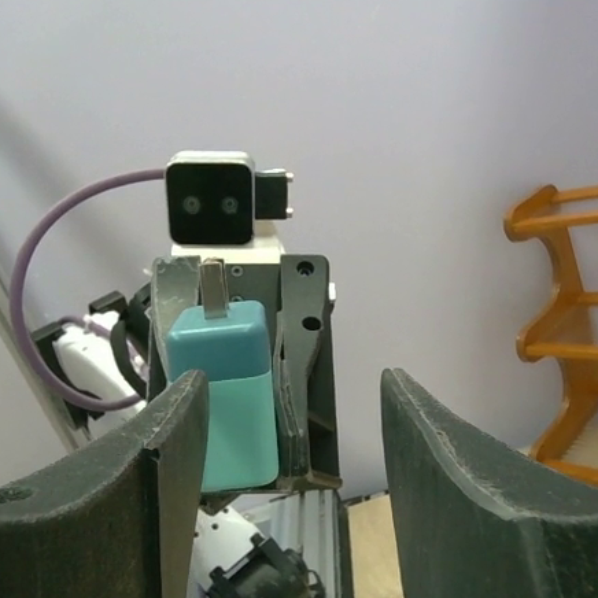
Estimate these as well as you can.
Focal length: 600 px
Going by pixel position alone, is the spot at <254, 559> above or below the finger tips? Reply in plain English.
The spot at <254, 559> appears below the finger tips in the camera image.
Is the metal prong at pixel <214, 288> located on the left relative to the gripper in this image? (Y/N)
Y
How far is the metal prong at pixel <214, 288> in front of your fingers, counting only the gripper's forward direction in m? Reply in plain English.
The metal prong at pixel <214, 288>: 0.028 m.
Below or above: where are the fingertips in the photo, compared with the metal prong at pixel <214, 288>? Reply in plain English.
The fingertips appear below the metal prong at pixel <214, 288> in the photo.
